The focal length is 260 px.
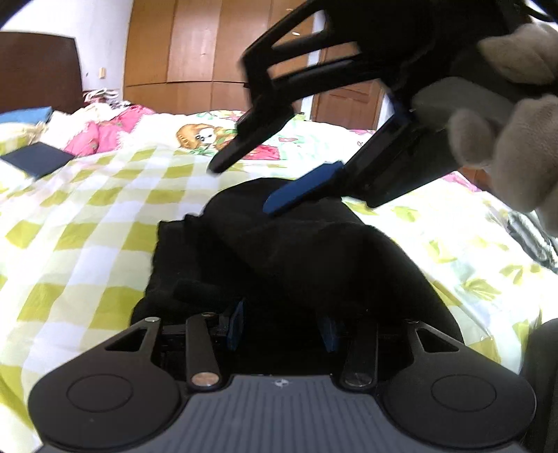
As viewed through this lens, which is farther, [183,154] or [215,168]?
[183,154]

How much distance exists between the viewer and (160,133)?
76.4 centimetres

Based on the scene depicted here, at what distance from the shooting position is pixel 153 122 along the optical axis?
0.826m

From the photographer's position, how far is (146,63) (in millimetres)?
1622

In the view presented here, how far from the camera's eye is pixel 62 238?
0.812 feet

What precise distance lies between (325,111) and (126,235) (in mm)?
2928

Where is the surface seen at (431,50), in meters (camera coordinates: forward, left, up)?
(0.074, -0.063, 0.081)

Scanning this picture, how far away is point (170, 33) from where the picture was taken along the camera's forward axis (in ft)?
5.001

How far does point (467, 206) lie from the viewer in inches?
21.75

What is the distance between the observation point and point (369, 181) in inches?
5.82

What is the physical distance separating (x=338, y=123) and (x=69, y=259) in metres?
3.078

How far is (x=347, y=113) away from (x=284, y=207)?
3092mm

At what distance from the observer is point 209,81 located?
6.105ft

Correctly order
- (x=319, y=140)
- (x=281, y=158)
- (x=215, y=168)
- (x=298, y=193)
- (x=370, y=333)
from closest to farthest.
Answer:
(x=370, y=333), (x=215, y=168), (x=298, y=193), (x=281, y=158), (x=319, y=140)

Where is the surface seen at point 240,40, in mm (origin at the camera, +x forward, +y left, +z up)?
(1697, 351, 1697)

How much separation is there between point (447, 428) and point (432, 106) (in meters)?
0.114

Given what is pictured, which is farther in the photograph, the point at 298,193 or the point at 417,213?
the point at 417,213
